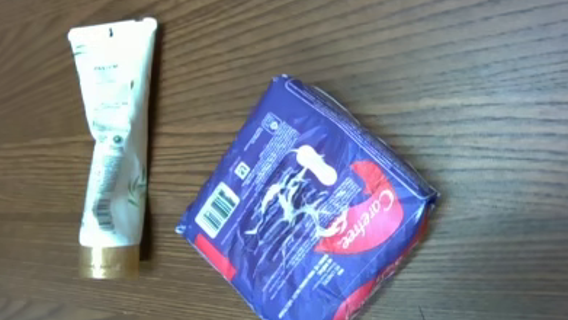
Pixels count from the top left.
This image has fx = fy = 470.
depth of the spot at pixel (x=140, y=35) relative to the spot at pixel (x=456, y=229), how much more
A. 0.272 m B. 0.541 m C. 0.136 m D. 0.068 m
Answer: D
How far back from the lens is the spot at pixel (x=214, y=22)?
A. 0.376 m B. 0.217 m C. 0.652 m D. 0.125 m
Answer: A
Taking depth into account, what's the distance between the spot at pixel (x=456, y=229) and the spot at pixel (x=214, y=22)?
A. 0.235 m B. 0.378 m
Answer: A
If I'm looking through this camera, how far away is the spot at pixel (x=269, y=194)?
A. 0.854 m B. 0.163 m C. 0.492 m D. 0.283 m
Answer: D
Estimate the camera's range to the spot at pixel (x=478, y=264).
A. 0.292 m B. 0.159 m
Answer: A
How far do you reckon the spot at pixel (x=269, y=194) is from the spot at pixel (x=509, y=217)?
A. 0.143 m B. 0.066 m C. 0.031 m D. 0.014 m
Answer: A
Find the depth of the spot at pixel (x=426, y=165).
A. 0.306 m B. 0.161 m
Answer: A
